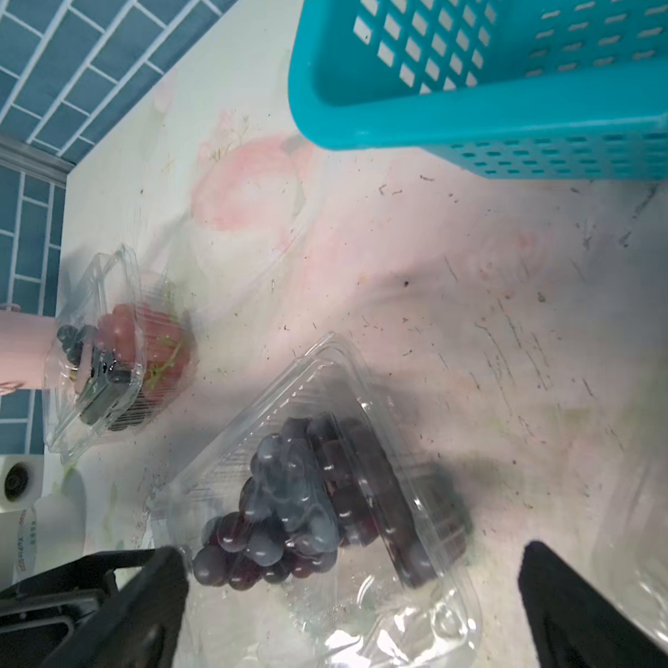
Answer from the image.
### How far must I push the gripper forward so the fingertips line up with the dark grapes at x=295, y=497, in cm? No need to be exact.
7

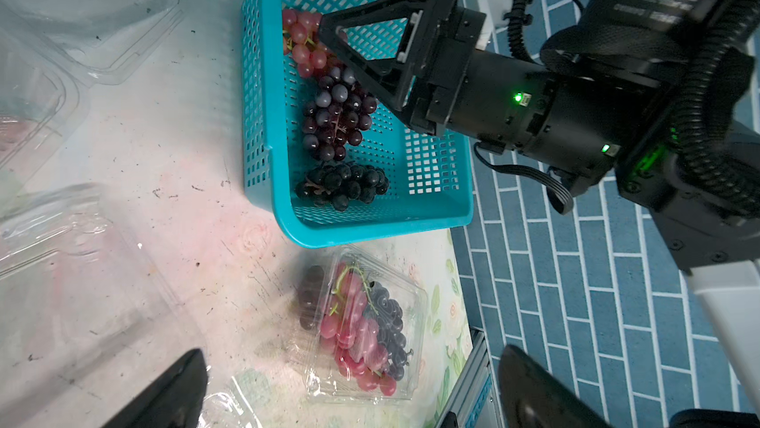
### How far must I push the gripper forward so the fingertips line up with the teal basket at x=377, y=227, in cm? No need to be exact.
16

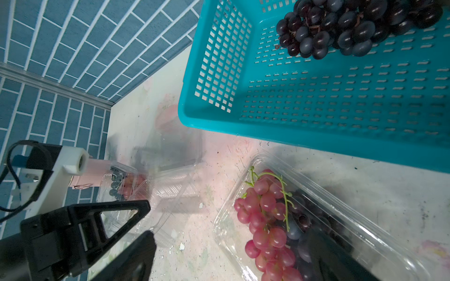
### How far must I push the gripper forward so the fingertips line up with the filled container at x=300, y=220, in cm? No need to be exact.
5

